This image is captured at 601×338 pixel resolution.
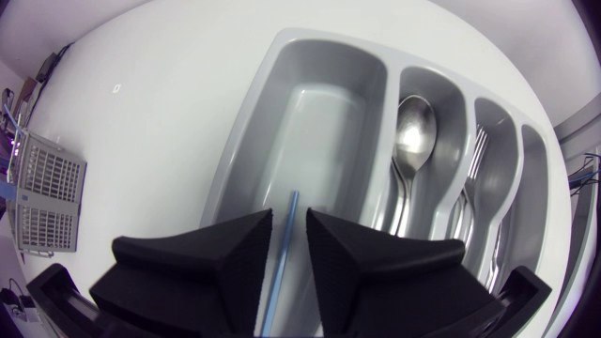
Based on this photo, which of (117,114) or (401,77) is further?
(117,114)

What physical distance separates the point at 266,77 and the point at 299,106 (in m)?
0.06

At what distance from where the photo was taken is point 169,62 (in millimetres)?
227

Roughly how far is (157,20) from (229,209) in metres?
0.39

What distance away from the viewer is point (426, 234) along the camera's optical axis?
125mm

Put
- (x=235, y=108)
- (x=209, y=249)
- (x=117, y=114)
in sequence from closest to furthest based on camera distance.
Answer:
(x=209, y=249)
(x=235, y=108)
(x=117, y=114)

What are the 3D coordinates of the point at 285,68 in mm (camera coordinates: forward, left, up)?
(148, 5, 67)

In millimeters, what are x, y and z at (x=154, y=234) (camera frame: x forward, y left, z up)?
(166, 132, -73)

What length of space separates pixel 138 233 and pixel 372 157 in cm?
22.3

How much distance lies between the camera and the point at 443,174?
0.419 feet

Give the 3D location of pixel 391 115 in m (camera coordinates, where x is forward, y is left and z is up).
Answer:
(0.114, -0.058, 0.025)

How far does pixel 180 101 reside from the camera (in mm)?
204

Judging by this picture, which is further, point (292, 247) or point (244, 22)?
point (244, 22)

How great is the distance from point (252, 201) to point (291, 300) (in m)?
0.09

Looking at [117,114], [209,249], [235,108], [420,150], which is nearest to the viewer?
[209,249]

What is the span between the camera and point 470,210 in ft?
0.45

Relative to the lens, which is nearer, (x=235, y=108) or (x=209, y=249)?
(x=209, y=249)

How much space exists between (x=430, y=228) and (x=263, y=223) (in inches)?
4.67

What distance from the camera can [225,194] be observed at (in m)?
0.12

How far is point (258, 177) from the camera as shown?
0.518 ft

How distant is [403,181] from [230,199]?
12.8cm

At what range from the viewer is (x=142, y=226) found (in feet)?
0.55

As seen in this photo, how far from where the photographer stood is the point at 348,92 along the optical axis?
17.7 cm
